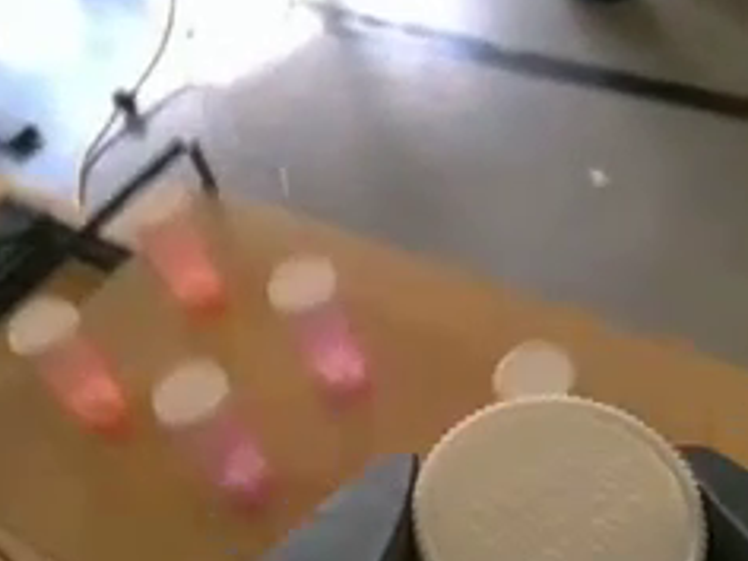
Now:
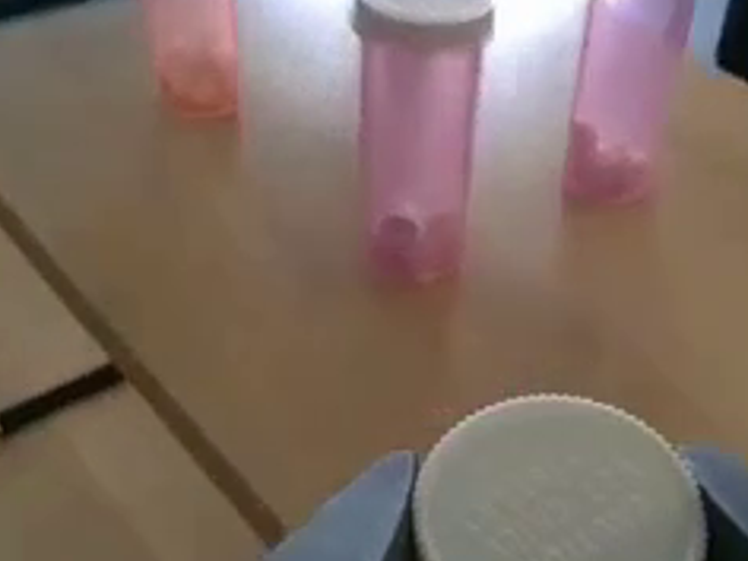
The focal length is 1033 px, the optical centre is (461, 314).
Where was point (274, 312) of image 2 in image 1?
[189, 554]
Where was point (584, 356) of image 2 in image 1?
hidden
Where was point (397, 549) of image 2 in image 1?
on the gripper
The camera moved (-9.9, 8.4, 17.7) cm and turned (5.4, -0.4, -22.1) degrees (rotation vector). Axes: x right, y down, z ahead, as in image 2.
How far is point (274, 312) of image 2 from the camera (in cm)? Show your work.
In image 1: (189, 554)
Lens distortion: small
With the camera's turn undone = (189, 554) rotated by (-5.4, 0.4, 22.1) degrees = (100, 534)
Shift in y = 534 - 312 = 222 px
Pixels from centre = 534 - 314 = 220 px
Depth = (focal length * move down - pixels from centre * move ahead) / shift = (1033 * 8.4 - 220 * 17.7) / 222 = (8677.2 - 3894) / 222 = 4783.2 / 222 = 21.5 cm
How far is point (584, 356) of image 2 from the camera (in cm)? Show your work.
In image 1: hidden, so can't triangulate
Depth ≈ 21.1 cm
